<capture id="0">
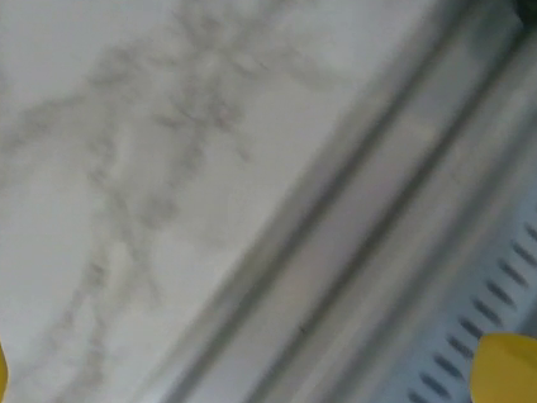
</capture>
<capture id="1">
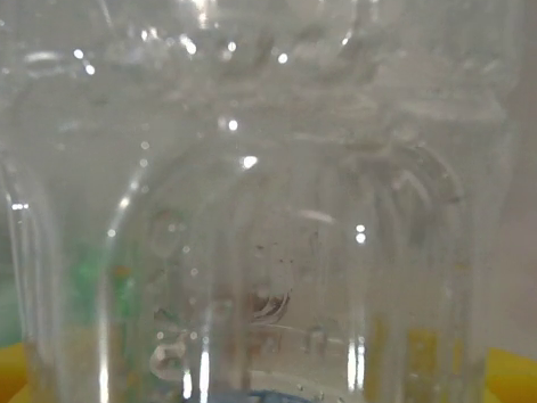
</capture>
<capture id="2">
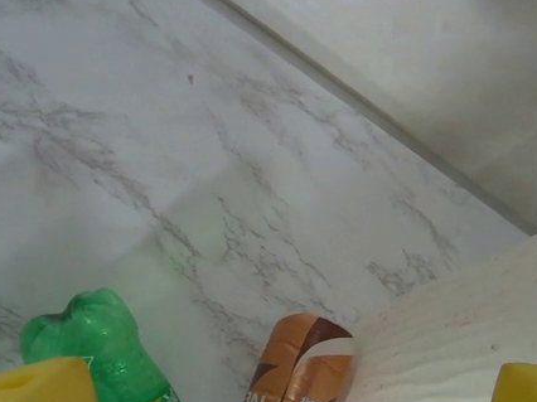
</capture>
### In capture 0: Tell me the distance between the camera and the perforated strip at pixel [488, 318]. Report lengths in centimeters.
24.5cm.

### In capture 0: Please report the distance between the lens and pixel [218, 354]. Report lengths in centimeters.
22.0cm.

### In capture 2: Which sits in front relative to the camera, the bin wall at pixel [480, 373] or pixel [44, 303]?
The bin wall at pixel [480, 373].

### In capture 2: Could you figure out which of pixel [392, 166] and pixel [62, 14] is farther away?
Pixel [392, 166].

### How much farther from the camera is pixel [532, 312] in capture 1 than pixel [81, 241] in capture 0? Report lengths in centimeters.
5.8cm.

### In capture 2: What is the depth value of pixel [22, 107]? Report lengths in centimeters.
35.1cm.

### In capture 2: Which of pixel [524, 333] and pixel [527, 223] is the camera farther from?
Pixel [527, 223].

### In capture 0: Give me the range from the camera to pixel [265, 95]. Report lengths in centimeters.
22.4cm.

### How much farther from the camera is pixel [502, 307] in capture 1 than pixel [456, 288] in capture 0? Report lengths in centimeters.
4.2cm.

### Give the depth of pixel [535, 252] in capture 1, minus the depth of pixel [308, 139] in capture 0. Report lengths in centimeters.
7.4cm.

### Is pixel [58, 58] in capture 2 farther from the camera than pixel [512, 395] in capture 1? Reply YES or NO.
YES.

